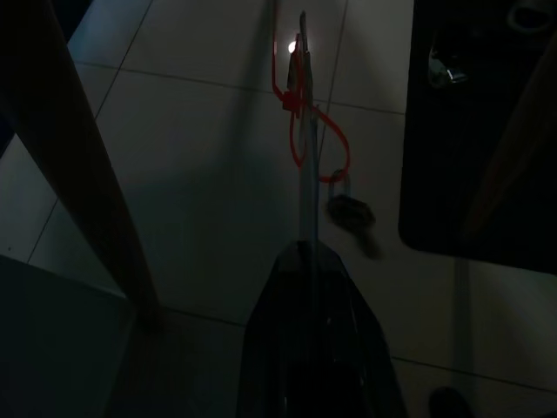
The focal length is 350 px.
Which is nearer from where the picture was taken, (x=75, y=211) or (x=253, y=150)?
(x=75, y=211)

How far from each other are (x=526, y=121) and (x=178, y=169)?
2.217 ft

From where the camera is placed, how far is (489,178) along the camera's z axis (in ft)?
1.861

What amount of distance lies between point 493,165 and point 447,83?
45.1 cm

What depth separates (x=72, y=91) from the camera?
0.248 m

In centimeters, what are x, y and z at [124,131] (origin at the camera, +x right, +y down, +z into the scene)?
(-38.3, -19.6, 86.4)

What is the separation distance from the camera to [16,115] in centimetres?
23.4

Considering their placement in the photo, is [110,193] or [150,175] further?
[150,175]

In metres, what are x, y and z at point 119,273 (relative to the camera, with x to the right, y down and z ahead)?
(-0.209, 0.084, 0.458)

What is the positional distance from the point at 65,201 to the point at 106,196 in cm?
3.5

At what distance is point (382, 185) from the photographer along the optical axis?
809 millimetres

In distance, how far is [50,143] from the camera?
259 millimetres

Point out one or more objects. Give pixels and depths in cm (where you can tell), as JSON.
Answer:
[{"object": "orange cord", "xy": [292, 102]}, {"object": "dark key fob", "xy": [350, 211], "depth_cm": 78.5}]

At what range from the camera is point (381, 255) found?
2.474 ft

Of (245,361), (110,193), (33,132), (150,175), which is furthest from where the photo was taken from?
(150,175)

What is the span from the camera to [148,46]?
0.948 meters

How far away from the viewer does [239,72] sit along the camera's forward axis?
0.914 metres

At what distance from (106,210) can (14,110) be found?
0.135m
